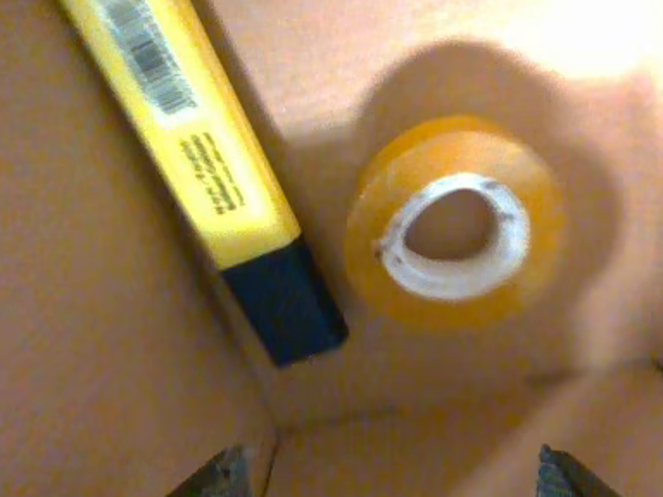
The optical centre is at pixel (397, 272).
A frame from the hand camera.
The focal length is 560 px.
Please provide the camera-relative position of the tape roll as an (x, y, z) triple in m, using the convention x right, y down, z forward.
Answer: (0.015, -0.029, 0.140)
